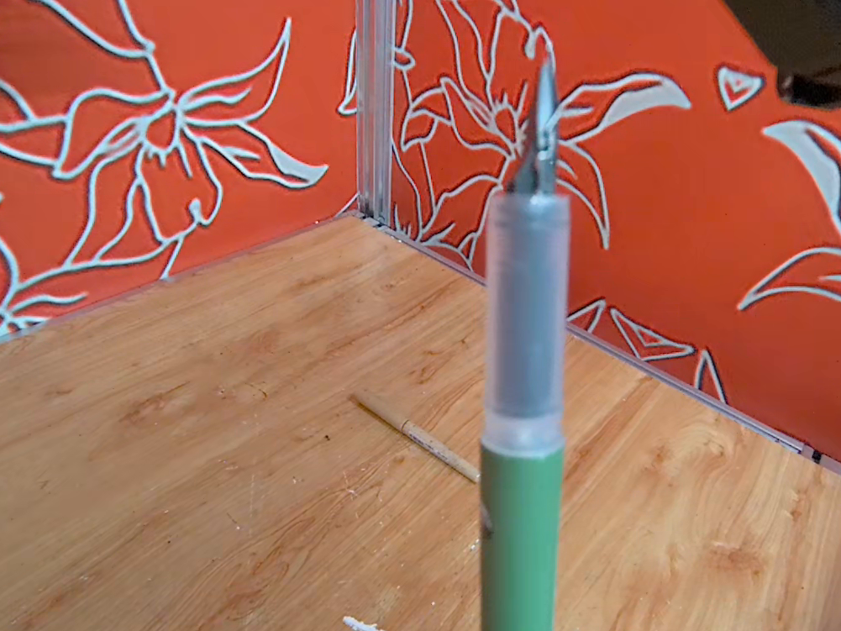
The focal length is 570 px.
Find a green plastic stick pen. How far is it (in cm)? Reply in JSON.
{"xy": [528, 261], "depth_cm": 7.0}
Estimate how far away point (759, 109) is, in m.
0.516
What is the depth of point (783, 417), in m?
0.630
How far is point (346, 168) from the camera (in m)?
0.774
